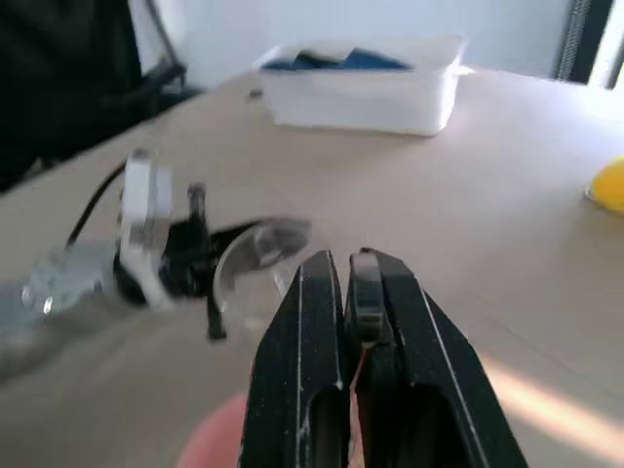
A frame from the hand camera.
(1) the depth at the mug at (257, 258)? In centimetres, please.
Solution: 24.8
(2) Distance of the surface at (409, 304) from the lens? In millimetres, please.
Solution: 70
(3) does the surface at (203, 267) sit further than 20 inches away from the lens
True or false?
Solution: false
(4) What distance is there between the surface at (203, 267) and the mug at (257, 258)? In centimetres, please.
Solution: 3.5
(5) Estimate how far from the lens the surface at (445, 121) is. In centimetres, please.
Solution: 46.8
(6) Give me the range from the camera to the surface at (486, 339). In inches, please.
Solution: 10.6
